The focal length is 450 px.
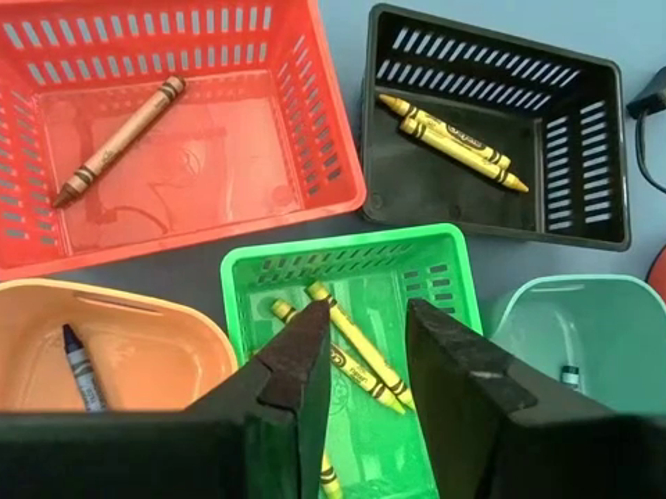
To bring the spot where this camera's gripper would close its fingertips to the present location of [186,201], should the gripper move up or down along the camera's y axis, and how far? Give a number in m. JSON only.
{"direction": "up", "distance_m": 0.043}

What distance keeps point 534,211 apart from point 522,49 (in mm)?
99

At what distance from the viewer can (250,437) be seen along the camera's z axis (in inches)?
1.37

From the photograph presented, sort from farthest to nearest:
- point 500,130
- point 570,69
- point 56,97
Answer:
point 500,130
point 570,69
point 56,97

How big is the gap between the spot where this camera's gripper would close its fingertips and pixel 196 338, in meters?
0.129

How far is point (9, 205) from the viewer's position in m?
0.178

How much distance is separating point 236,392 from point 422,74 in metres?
0.246

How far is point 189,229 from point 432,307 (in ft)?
0.542

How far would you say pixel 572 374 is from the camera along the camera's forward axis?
0.893ft

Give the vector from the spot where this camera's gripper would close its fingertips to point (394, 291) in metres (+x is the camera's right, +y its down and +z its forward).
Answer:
(0.026, 0.006, 0.149)

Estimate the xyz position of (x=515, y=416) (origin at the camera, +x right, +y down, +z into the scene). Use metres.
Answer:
(0.023, 0.021, 0.058)

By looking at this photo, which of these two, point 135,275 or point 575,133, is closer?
point 135,275

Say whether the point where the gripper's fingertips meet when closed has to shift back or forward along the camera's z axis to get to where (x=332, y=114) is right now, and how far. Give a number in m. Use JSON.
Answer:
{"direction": "forward", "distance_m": 0.099}

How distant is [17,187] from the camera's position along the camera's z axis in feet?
0.613

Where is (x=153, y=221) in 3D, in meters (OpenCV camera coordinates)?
(-0.091, -0.014, 0.228)

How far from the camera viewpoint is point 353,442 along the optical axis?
0.781 feet

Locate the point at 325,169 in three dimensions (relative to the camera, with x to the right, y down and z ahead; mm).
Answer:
(-4, -39, 223)

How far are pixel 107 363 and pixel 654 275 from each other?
342 mm

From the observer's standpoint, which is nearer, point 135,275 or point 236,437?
point 236,437

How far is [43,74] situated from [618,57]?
1.232ft

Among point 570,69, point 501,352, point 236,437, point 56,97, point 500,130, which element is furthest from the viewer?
point 500,130

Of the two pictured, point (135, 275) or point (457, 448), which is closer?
point (457, 448)

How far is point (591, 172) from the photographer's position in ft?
0.872

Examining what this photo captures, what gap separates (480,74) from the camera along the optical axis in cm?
26.4

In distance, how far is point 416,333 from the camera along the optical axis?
9.6 cm

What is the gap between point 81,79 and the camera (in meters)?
0.222

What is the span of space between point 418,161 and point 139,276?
170mm
